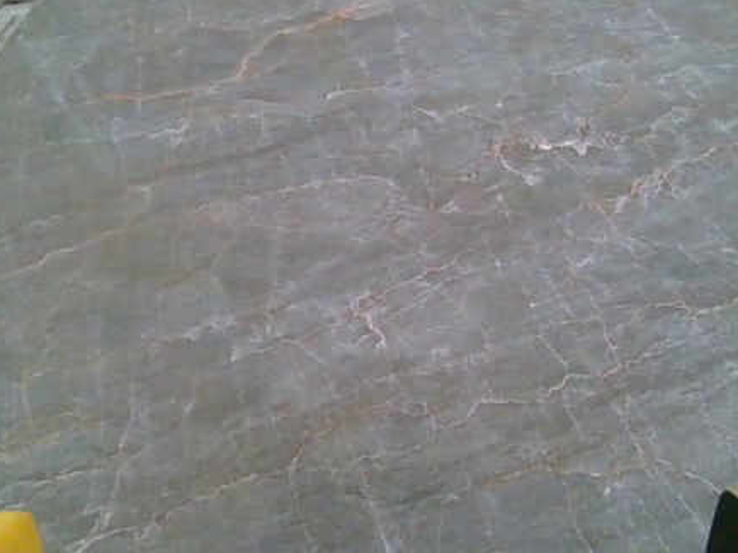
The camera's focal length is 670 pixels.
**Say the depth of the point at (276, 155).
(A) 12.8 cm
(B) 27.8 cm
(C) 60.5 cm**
(B) 27.8 cm

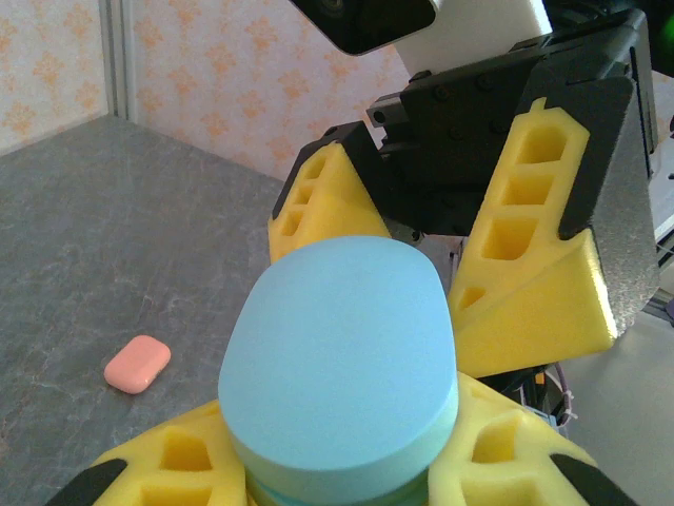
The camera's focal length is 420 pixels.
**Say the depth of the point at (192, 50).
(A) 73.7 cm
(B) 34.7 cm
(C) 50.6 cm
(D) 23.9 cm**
(A) 73.7 cm

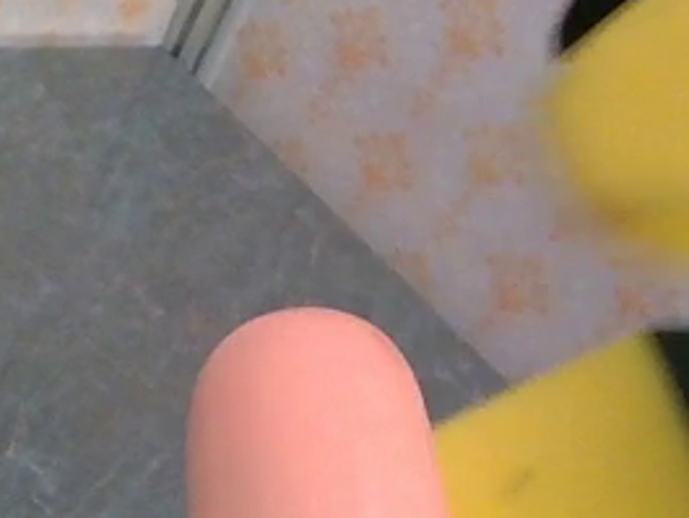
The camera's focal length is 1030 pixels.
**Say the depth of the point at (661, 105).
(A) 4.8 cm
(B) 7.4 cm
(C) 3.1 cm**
(B) 7.4 cm

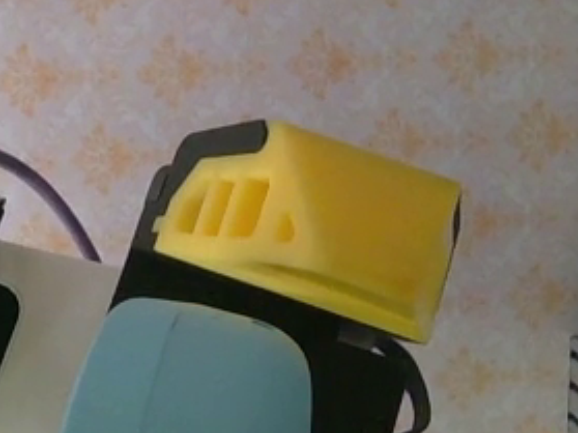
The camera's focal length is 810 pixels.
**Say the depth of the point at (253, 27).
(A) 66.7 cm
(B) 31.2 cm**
(A) 66.7 cm

